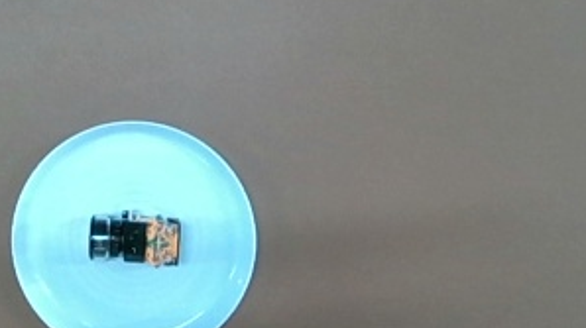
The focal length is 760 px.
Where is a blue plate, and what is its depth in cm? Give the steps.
Pixel: (120, 309)
Endpoints: (12, 241), (254, 241)
Apparent span = 254 - 12 = 242 px
Real span ~ 18.3 cm
Distance from the camera = focal length * real span / apparent span = 760 * 18.3 / 242 = 57.5 cm
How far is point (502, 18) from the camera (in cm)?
57.6
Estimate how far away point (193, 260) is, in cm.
59.0
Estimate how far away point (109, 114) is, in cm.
57.8
